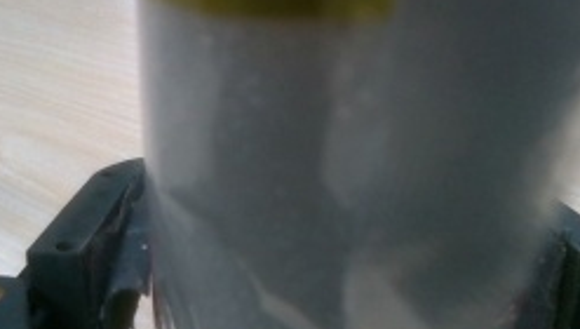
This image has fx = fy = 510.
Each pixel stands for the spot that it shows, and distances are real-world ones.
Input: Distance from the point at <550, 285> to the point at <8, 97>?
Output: Estimated: 0.321 m.
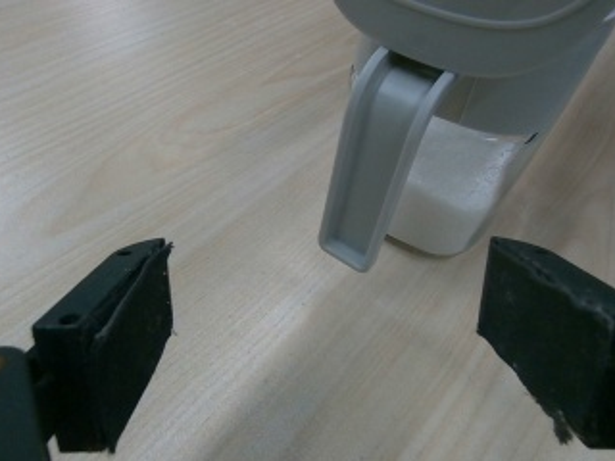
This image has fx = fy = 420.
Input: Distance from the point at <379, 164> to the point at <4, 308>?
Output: Estimated: 0.149 m.
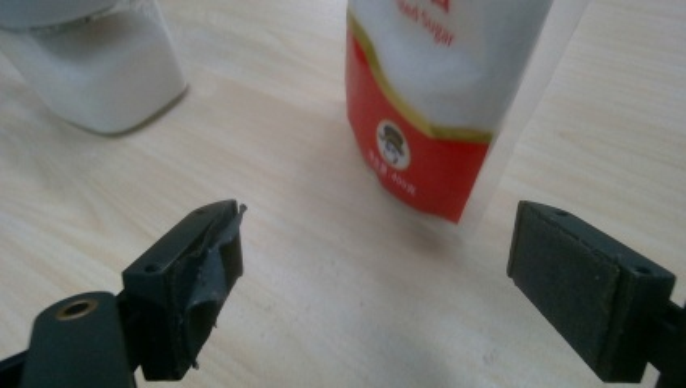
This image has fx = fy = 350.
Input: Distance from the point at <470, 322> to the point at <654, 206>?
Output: Estimated: 0.124 m.
